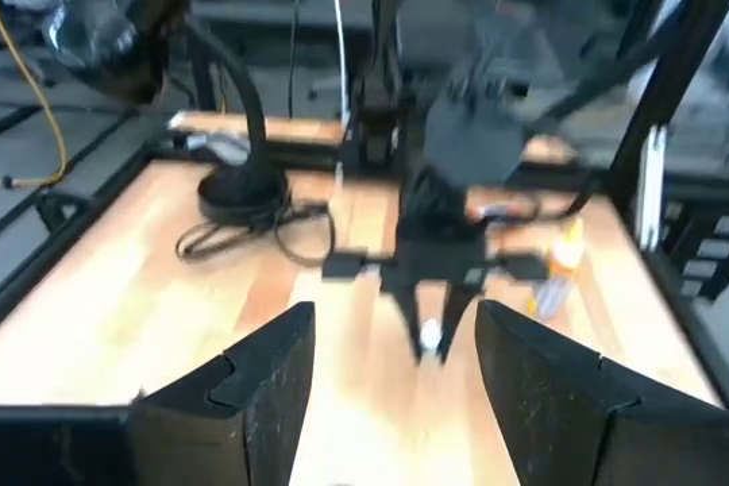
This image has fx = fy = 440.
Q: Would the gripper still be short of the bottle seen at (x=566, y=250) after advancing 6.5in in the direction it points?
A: yes
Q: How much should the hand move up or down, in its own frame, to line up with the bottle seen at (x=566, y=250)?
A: Move 3.5in down.
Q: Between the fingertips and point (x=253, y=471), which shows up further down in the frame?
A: Point (x=253, y=471) is further down in the frame.
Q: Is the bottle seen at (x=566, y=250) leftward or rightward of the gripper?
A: Pretty sure it's right.
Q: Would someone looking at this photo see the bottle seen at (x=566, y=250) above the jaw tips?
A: Yes.
